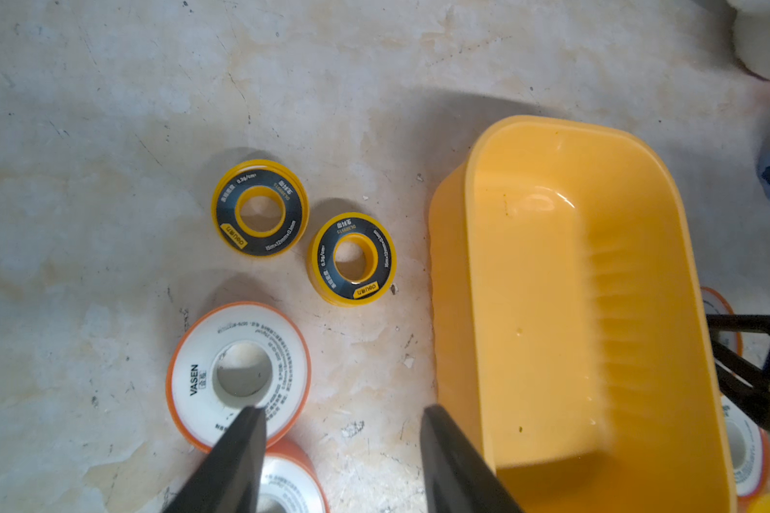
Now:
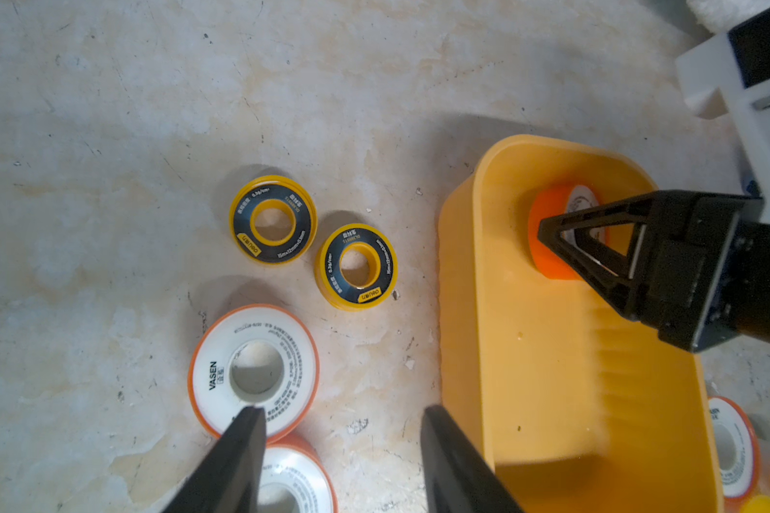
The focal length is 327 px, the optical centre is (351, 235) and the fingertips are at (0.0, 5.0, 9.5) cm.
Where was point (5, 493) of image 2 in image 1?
out of view
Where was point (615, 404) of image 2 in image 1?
[620, 397]
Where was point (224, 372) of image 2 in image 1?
[207, 375]
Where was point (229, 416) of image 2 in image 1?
[212, 423]
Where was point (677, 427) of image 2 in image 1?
[688, 423]
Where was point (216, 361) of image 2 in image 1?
[198, 364]
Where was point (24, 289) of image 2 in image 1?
out of view
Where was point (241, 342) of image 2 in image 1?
[225, 342]
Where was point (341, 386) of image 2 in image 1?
[336, 387]
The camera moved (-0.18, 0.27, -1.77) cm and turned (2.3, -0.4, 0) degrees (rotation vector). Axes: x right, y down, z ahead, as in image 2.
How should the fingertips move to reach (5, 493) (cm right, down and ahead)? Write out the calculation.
In image 1: out of view, so can't triangulate
Depth ≈ 16.6 cm
Right of the camera ≈ -17.7 cm
Down from the camera ≈ 12.4 cm
From the fingertips = (right, down, depth) − fingertips = (-17.7, 12.4, 16.6) − (0.0, 5.0, 9.5) = (-17.7, 7.4, 7.1) cm
Would the fingertips close on that exact spot? no
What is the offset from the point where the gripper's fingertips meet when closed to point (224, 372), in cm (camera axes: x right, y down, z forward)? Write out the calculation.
In image 1: (207, 375)
Lens distortion: small, but non-square pixels can throw off triangulation
Depth ≈ 18.3 cm
Right of the camera ≈ -7.1 cm
Down from the camera ≈ 7.2 cm
From the fingertips = (right, down, depth) − fingertips = (-7.1, 7.2, 18.3) − (0.0, 5.0, 9.5) = (-7.1, 2.2, 8.8) cm
Would the fingertips close on that exact spot? no
